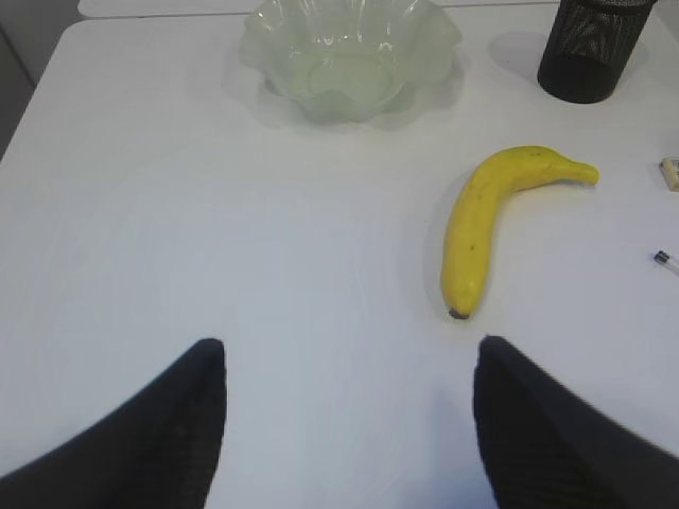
| Euclidean the surface at x=576, y=27–the surface at x=61, y=341 | 51.4 cm |
| the surface at x=424, y=30 camera depth | 57.4 cm |
| banana in view | Yes |
